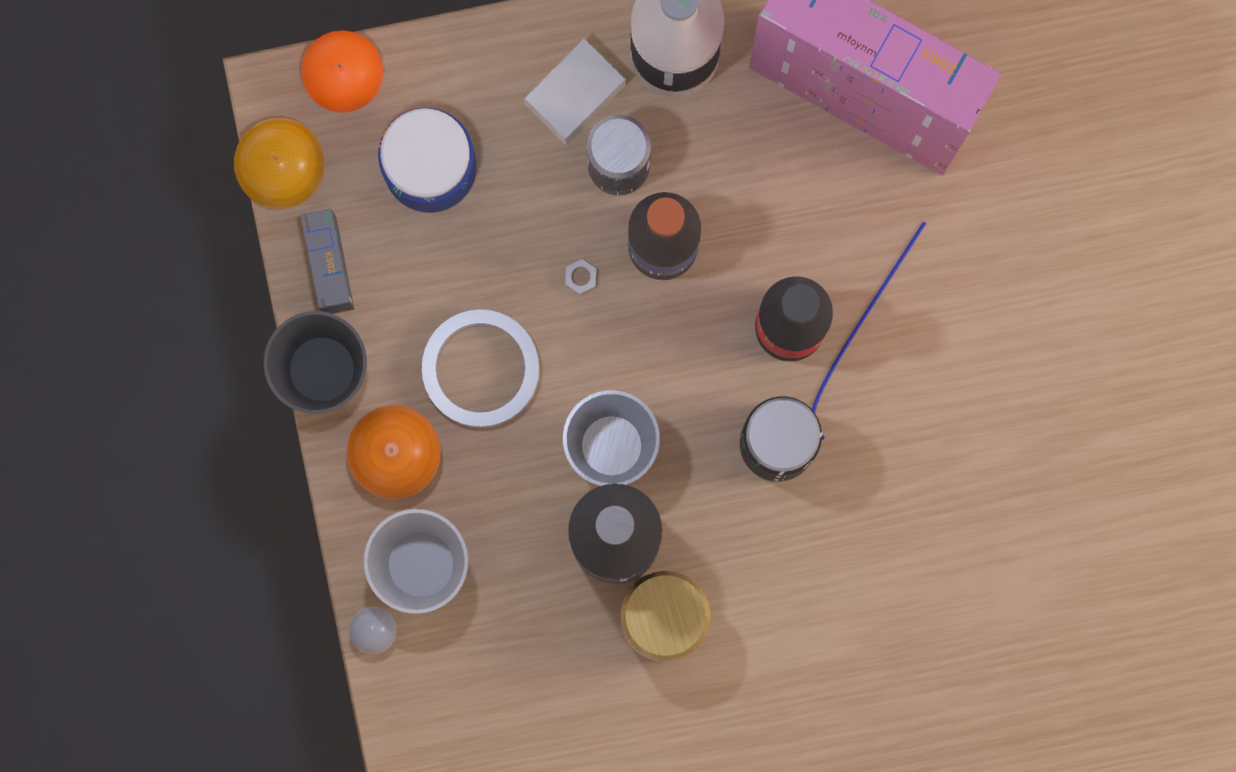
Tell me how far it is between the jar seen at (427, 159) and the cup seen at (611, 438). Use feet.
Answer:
1 ft
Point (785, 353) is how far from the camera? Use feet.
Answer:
12 ft
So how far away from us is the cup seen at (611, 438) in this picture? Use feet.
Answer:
12 ft
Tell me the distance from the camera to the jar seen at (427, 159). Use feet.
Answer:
12 ft
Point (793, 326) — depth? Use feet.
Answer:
12 ft
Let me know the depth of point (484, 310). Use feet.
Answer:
12 ft
